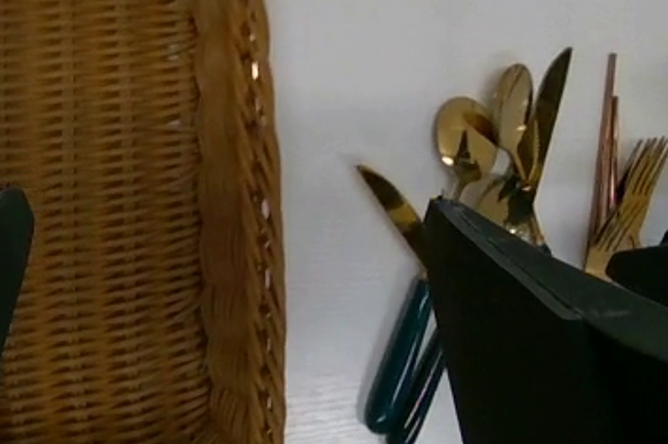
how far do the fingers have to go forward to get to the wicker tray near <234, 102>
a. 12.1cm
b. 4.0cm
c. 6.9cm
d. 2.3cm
a. 12.1cm

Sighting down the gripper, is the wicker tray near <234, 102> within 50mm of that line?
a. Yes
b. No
b. No

